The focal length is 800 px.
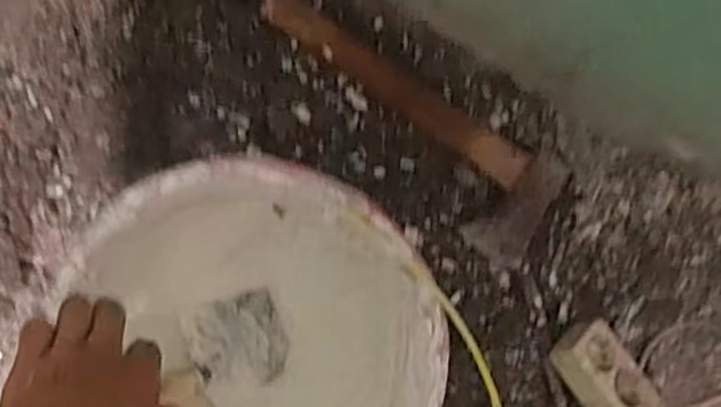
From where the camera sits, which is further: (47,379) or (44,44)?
(44,44)

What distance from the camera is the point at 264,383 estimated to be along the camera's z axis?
723mm

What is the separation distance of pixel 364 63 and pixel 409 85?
1.95 inches

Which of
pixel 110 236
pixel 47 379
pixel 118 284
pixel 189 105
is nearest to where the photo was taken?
pixel 47 379

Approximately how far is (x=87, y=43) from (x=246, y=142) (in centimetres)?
16.7

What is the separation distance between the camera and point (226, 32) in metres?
0.751

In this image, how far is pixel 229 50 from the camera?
0.754 m

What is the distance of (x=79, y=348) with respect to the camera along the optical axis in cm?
48.8

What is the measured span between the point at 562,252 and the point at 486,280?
3.57 inches

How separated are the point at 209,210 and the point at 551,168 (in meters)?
0.341

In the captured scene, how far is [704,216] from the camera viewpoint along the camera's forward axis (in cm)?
82.3

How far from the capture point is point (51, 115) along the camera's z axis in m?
0.734

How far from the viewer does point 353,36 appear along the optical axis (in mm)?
769

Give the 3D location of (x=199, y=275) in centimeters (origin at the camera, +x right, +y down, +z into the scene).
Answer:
(-14.4, 6.4, 72.3)

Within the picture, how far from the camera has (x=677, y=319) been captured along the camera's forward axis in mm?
836

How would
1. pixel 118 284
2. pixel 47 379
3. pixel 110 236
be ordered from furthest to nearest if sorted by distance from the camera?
pixel 118 284
pixel 110 236
pixel 47 379

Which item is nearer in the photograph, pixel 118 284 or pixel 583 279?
pixel 118 284

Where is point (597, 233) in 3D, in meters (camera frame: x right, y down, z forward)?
(0.245, 0.031, 0.820)

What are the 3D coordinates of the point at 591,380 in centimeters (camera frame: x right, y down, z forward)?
(22.7, 17.4, 77.6)

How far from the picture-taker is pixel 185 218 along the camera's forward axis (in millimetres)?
697

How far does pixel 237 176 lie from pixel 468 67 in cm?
30.2

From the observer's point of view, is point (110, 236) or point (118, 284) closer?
point (110, 236)

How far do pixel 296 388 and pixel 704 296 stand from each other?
1.451 ft
